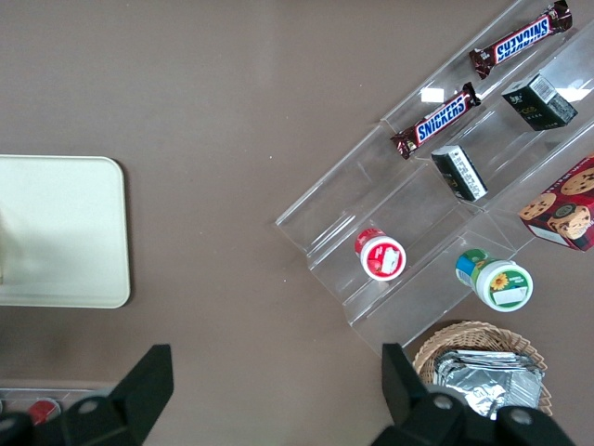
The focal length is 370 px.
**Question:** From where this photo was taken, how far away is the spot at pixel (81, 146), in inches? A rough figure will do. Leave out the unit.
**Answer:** 24

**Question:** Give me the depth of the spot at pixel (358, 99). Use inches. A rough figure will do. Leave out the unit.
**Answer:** 23

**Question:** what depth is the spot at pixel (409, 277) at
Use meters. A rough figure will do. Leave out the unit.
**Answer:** 0.54

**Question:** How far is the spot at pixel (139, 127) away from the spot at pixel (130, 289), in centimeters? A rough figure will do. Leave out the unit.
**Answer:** 28

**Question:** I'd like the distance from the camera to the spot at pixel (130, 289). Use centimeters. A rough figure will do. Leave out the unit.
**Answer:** 64

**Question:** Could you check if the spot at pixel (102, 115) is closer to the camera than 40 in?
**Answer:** Yes.

